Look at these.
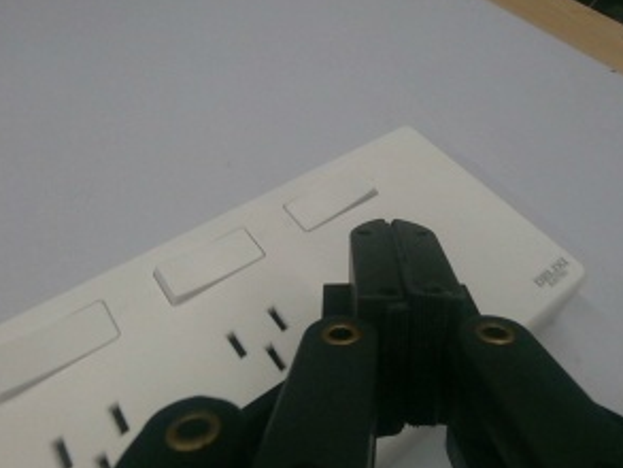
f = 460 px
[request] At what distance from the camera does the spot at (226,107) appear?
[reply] About 8.9 in
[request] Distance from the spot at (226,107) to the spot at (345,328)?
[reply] About 7.0 in
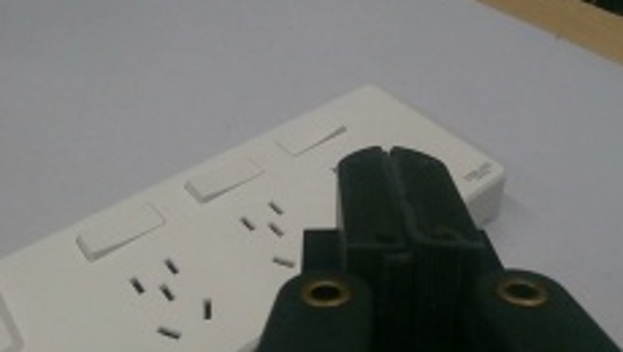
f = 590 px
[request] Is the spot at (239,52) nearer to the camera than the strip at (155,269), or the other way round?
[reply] The strip at (155,269)
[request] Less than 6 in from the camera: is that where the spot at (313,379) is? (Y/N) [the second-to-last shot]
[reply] Y
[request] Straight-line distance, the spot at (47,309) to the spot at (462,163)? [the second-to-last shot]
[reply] About 6.6 in
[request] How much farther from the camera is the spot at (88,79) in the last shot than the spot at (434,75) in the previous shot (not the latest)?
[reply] 3.8 in
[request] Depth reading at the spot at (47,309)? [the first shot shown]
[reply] About 5.1 in
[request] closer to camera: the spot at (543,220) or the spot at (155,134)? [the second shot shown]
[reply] The spot at (543,220)
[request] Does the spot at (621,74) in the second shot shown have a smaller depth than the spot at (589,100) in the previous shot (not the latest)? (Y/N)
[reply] N
